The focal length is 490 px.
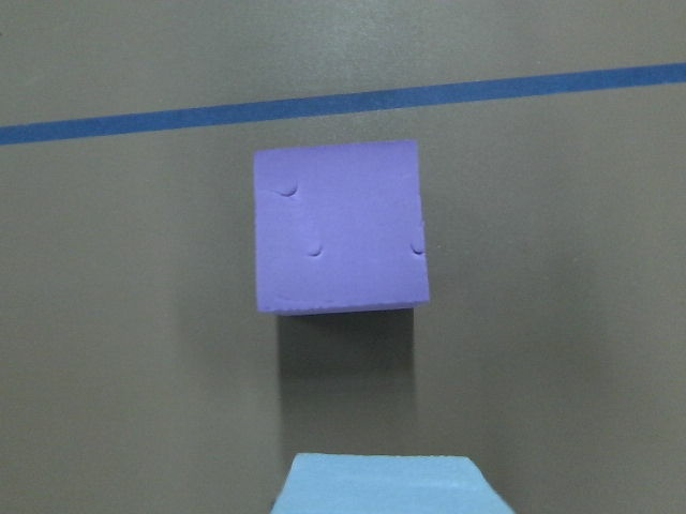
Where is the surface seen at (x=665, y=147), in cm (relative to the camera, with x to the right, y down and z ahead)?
(15.4, -5.2, 23.6)

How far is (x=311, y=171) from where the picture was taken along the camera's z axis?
0.596 feet

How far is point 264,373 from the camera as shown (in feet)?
0.757

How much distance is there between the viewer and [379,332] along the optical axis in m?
0.231

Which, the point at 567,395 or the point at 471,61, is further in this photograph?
the point at 471,61

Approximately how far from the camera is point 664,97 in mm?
239

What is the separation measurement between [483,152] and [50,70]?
227 mm

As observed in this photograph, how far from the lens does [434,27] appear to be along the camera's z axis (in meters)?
0.250

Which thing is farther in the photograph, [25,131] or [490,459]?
[25,131]

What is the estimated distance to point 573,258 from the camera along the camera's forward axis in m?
0.231

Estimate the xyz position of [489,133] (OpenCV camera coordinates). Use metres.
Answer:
(0.071, -0.060, 0.241)

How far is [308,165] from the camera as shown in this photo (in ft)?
0.598

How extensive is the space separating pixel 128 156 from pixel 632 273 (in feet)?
0.821

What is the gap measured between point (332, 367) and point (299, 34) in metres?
0.168

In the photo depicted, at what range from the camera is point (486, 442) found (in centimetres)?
22.2

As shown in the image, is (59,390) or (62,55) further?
(62,55)

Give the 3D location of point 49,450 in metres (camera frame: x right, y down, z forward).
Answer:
(-0.137, 0.092, 0.231)

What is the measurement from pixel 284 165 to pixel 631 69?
7.23 inches

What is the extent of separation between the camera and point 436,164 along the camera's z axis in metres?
0.240

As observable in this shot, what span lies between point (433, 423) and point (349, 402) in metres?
0.039

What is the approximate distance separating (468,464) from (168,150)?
0.647ft
